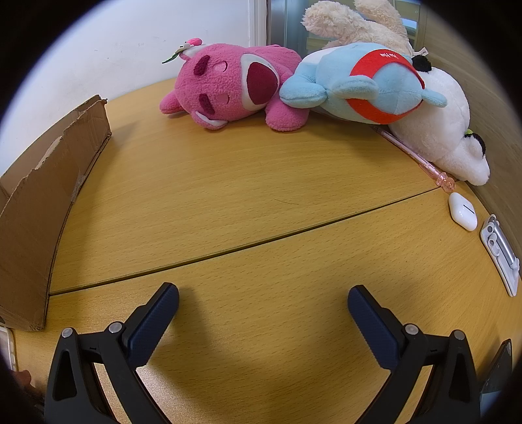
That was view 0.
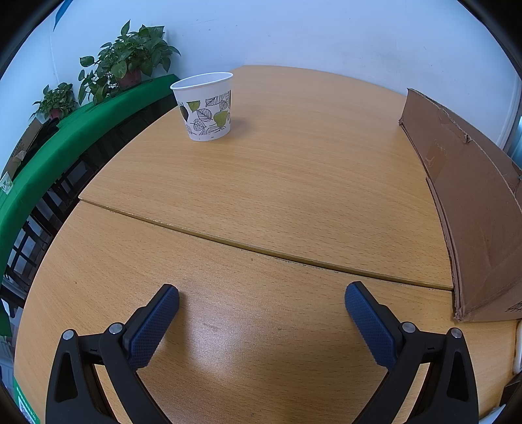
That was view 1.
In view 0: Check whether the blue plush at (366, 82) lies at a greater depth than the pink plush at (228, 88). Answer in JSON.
{"estimate": false}

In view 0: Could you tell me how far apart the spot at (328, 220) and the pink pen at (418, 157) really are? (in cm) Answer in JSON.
{"estimate_cm": 19.3}

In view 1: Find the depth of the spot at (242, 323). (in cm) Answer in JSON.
{"estimate_cm": 10.4}

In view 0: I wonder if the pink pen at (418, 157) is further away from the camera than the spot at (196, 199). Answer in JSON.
{"estimate": true}

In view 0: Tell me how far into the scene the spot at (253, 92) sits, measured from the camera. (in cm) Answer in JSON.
{"estimate_cm": 19.5}

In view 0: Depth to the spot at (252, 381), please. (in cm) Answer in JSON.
{"estimate_cm": 8.3}

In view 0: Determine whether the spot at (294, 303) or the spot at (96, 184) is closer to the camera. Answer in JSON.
{"estimate": "spot at (294, 303)"}

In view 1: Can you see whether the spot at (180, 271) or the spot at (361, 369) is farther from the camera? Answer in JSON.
{"estimate": "spot at (180, 271)"}

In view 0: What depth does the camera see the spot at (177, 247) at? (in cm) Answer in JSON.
{"estimate_cm": 13.2}

